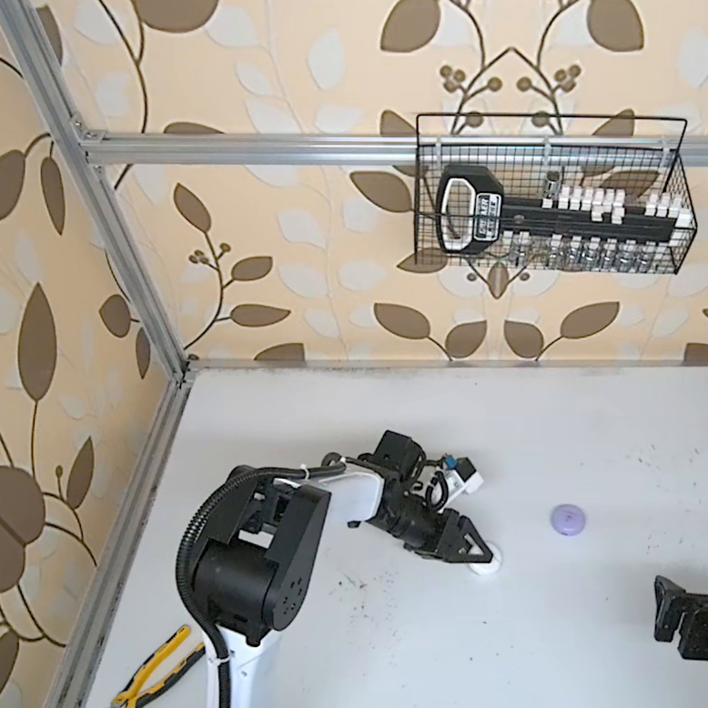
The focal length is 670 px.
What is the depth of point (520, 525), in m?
1.02
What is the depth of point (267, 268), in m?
1.10
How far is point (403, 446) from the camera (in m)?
0.88
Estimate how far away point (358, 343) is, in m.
1.23
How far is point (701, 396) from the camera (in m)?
1.18
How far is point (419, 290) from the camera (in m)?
1.14
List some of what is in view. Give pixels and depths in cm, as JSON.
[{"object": "purple earbud charging case", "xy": [568, 520], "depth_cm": 100.0}]
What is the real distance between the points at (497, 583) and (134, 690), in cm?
49.4
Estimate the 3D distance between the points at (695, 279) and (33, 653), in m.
1.11
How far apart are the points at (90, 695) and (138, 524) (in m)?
0.27
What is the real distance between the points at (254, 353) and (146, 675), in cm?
60.1
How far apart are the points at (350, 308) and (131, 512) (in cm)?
49.6
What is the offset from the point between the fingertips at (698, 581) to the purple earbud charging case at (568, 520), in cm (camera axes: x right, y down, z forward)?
-11.8, -4.6, 20.9
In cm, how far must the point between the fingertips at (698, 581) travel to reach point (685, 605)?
9.5
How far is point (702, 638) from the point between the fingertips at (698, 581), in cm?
10.3
